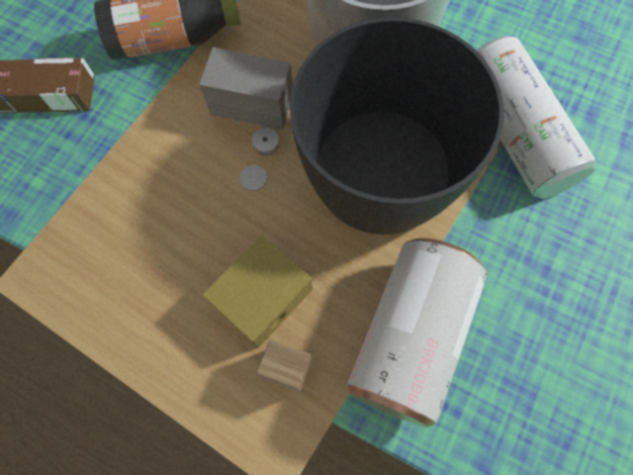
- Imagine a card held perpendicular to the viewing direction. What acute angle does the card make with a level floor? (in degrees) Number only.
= 19
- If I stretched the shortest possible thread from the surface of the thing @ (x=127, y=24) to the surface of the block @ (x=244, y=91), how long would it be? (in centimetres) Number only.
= 3.2
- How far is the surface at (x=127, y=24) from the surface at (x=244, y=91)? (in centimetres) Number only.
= 12.7
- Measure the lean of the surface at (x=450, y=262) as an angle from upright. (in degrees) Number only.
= 87
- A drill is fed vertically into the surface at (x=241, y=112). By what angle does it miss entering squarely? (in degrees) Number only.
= 90
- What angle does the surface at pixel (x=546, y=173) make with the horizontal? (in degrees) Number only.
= 51
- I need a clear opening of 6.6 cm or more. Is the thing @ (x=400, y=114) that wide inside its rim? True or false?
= True
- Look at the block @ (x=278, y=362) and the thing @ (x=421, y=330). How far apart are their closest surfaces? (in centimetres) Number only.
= 3.1
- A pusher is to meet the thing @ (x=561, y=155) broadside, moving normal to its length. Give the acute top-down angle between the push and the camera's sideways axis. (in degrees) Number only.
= 19
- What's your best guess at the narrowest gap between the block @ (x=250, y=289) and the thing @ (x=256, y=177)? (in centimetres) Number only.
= 5.3
